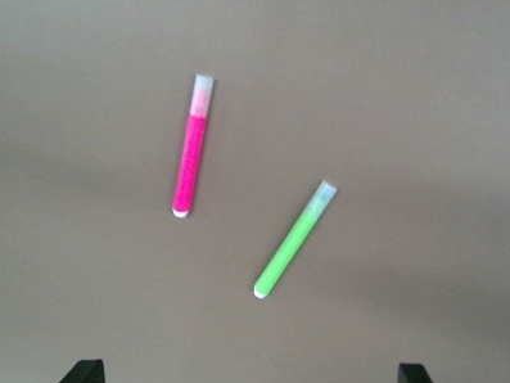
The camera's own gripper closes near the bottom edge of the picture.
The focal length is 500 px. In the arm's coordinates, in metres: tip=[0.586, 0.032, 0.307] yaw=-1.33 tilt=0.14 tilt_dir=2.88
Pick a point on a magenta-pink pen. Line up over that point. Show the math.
Magenta-pink pen: pixel (202, 93)
Where the gripper would land: (297, 180)
Error right in the image ≈ -0.084 m
Error up in the image ≈ 0.080 m
Image right, in the arm's axes = (cos(yaw), sin(yaw)) = (cos(-1.33), sin(-1.33)) = (0.238, -0.971)
Image up, in the arm's axes = (-sin(yaw), cos(yaw)) = (0.971, 0.238)
Move = error right × image right + error up × image up = -0.084 × (0.238, -0.971) + 0.080 × (0.971, 0.238) = (0.058, 0.101) m
New position = tip + move = (0.586, 0.032) + (0.058, 0.101) = (0.644, 0.133) m
Length of the move = √(0.058² + 0.101²) = 0.116 m
Lined up before moving (within 0.02 m)? 0.116 ≥ 0.02, so no
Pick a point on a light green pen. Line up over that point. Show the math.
Light green pen: pixel (305, 224)
Where the gripper would land: (297, 180)
Error right in the image ≈ 0.008 m
Error up in the image ≈ -0.040 m
Image right, in the arm's axes = (cos(yaw), sin(yaw)) = (cos(-1.33), sin(-1.33)) = (0.238, -0.971)
Image up, in the arm's axes = (-sin(yaw), cos(yaw)) = (0.971, 0.238)
Move = error right × image right + error up × image up = 0.008 × (0.238, -0.971) + (-0.040) × (0.971, 0.238) = (-0.037, -0.017) m
New position = tip + move = (0.586, 0.032) + (-0.037, -0.017) = (0.549, 0.015) m
Length of the move = √((-0.037)² + (-0.017)²) = 0.041 m
Lined up before moving (within 0.02 m)? 0.041 ≥ 0.02, so no
